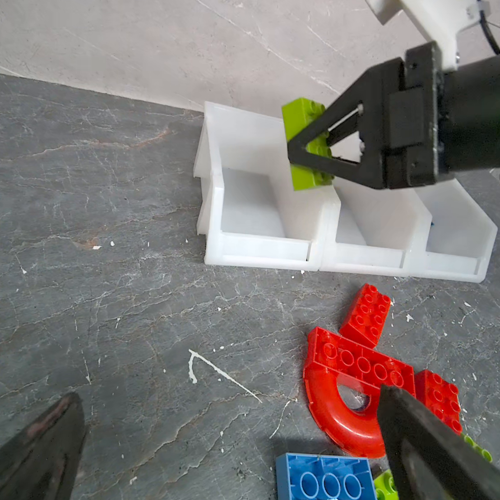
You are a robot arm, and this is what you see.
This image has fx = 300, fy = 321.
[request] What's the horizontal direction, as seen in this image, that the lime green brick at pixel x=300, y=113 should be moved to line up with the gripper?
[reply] Left
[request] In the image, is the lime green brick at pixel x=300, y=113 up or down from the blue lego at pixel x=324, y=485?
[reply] Up
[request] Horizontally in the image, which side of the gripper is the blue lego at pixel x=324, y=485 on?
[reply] Right
